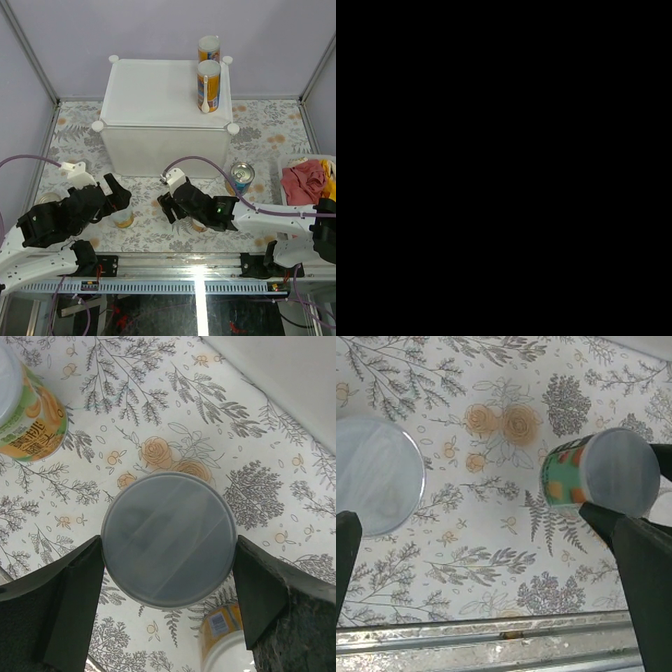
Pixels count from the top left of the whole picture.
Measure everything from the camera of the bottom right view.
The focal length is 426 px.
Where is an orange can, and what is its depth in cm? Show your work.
Location: (564, 474)
Endpoints: (541, 473), (658, 471)
Span in pixels = √((658 - 541)² + (473 - 471)²) = 117 px
Real span ≈ 8.8 cm
Distance = focal length × real span / span in pixels = 426 × 8.8 / 117 = 32.0 cm
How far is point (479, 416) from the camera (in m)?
0.382
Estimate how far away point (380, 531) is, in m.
0.263
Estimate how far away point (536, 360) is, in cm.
40.9
